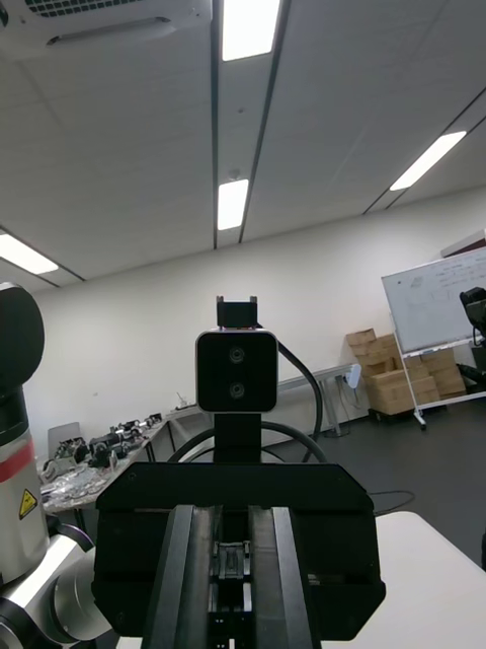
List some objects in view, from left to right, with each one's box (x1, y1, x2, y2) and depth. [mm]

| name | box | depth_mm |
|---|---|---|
| rectangular ceiling light | [0, 234, 59, 275] | 3732 |
| white air conditioner | [0, 0, 212, 60] | 1532 |
| gray chair | [48, 422, 83, 458] | 4473 |
| black metal part | [93, 462, 385, 640] | 165 |
| black metal part | [214, 414, 261, 463] | 211 |
| black metal part | [217, 298, 258, 329] | 213 |
| rectangular ceiling light | [218, 179, 249, 230] | 3894 |
| rectangular ceiling light | [222, 0, 280, 61] | 1962 |
| brown cardboard box | [346, 329, 376, 347] | 4850 |
| brown cardboard box | [350, 339, 384, 357] | 4794 |
| brown cardboard box | [377, 334, 398, 350] | 4748 |
| whiteboard | [382, 248, 486, 353] | 4252 |
| rectangular ceiling light | [390, 131, 467, 191] | 3870 |
| brown cardboard box | [404, 356, 422, 368] | 4433 |
| brown cardboard box | [408, 365, 430, 382] | 4402 |
| brown cardboard box | [421, 349, 456, 373] | 4420 |
| brown cardboard box | [432, 365, 465, 395] | 4367 |

